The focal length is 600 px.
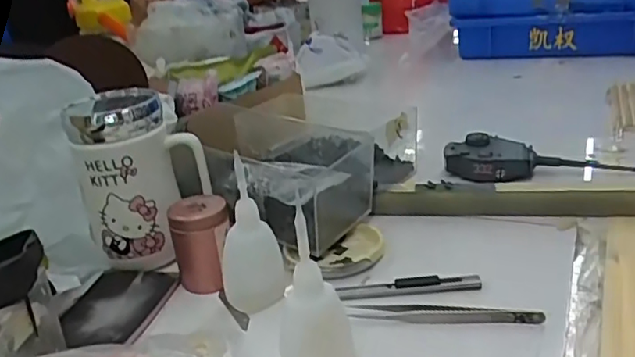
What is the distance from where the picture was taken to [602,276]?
42.8 centimetres

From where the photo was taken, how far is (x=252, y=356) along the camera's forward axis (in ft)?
1.277

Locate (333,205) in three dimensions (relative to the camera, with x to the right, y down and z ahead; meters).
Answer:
(0.013, 0.023, 0.513)

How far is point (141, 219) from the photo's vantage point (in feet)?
1.573

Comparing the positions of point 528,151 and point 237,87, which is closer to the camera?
point 528,151

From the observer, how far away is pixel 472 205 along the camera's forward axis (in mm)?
532

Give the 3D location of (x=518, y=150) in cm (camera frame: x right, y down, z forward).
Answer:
(19.8, -2.8, 59.6)

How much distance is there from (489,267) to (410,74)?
2.183 ft

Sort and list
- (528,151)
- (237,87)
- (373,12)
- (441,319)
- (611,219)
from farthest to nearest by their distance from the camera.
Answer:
(373,12) > (237,87) > (528,151) > (611,219) > (441,319)

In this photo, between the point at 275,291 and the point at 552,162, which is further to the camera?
the point at 552,162

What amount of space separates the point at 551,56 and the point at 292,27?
0.457m

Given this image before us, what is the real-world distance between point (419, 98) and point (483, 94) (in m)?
0.110

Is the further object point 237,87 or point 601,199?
point 237,87

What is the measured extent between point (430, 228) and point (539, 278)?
10.7cm

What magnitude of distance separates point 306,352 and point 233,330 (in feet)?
0.305

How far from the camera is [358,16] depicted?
112.8 cm

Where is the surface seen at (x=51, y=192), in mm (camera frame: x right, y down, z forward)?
(-223, 12, 505)

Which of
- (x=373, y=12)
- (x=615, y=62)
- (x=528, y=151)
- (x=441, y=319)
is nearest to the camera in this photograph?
(x=441, y=319)

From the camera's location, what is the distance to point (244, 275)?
42.7 cm

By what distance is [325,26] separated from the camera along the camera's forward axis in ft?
3.836

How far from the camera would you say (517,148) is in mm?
598

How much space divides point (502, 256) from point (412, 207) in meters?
0.097

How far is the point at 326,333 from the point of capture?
338mm
